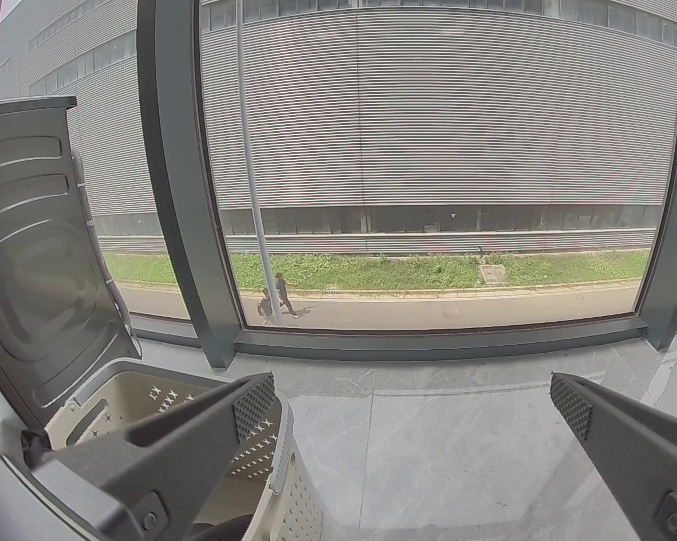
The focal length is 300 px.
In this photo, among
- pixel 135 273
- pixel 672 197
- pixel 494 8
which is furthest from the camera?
pixel 135 273

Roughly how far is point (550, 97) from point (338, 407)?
3.256ft

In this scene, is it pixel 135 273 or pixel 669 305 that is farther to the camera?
pixel 135 273

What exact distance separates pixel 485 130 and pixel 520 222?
0.281 m

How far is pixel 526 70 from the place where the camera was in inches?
20.68

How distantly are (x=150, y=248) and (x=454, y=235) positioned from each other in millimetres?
1009

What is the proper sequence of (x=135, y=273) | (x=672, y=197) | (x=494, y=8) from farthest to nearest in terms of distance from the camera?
(x=135, y=273), (x=672, y=197), (x=494, y=8)

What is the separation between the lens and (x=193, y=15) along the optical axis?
0.598m

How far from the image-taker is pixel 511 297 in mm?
828

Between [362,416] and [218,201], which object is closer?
[362,416]

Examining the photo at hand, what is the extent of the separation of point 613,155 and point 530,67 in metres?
0.357

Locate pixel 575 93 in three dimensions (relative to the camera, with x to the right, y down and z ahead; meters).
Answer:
(0.594, -0.447, 0.516)

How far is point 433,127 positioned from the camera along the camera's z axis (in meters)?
0.648

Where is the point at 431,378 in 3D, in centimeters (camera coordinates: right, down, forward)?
(25.8, 32.1, 82.8)

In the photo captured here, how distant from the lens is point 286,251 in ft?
2.936

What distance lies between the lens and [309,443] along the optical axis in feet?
2.297

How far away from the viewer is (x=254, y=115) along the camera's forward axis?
0.724m

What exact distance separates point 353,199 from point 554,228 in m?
0.585

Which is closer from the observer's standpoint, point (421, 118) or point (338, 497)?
point (338, 497)

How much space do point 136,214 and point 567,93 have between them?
1.369 m

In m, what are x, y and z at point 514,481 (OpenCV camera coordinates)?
(0.347, 0.475, 0.505)

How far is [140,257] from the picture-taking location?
1.031 m

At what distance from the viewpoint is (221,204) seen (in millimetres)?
865
